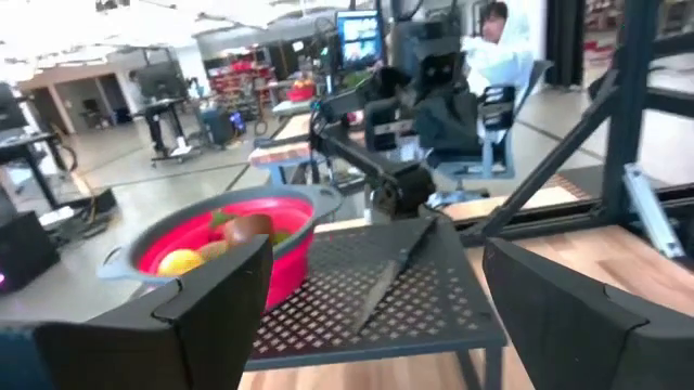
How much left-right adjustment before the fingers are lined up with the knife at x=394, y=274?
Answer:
Right 3.5 centimeters.
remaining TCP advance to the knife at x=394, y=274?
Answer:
~21.4 centimeters.
